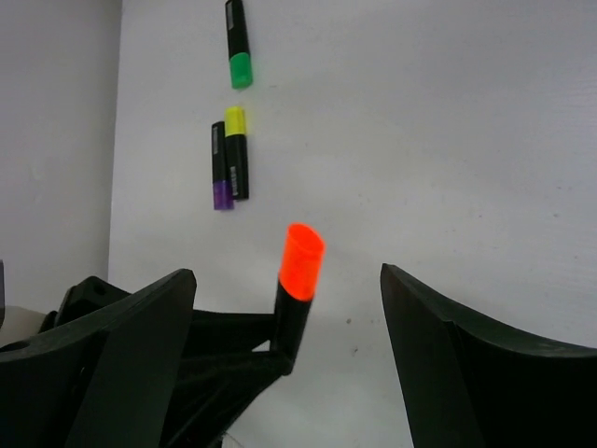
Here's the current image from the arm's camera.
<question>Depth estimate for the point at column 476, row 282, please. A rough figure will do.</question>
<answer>I'd estimate 0.26 m.</answer>
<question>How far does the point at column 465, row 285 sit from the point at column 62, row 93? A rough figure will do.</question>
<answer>Somewhere around 0.69 m.</answer>
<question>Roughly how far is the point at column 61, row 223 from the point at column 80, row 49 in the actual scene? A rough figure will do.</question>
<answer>approx 0.30 m</answer>
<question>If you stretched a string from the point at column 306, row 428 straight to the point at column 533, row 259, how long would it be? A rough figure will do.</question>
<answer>approx 0.27 m</answer>
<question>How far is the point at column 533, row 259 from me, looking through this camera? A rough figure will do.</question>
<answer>About 0.24 m.</answer>
